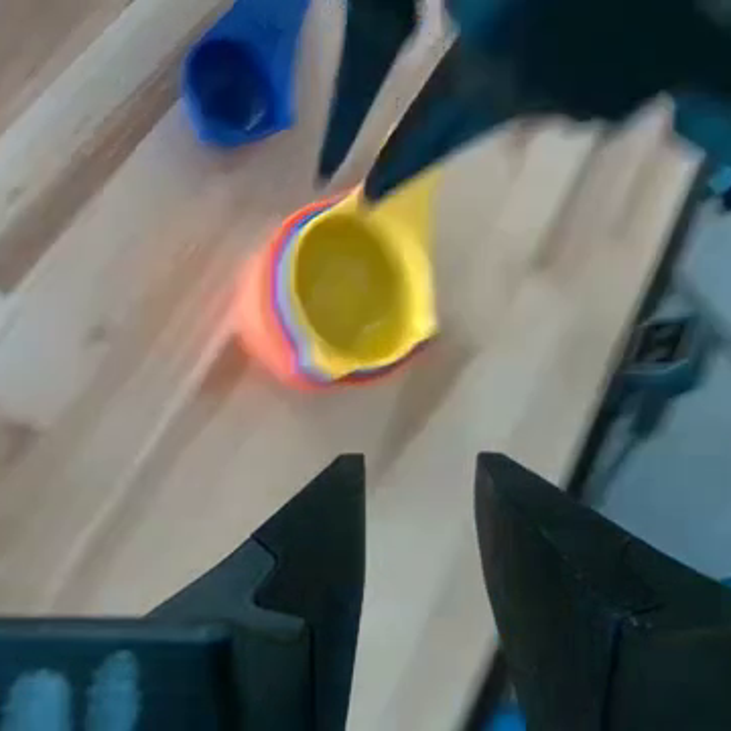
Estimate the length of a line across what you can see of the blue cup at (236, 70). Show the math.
Actual size ≈ 5.5 cm
Edge pixels: (183, 64), (294, 77)
Size in pixels = sqrt((294 - 183)^2 + (77 - 64)^2) = 112 px
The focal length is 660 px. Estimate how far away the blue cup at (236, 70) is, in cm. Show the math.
Depth = focal length * actual size / size in pixels = 660 * 5.5 / 112 = 32.4 cm
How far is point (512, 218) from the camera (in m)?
0.42
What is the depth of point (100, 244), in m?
0.30
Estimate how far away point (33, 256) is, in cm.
28.7
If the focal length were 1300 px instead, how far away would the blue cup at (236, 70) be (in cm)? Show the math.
Depth = focal length * actual size / size in pixels = 1300 * 5.5 / 112 = 63.8 cm
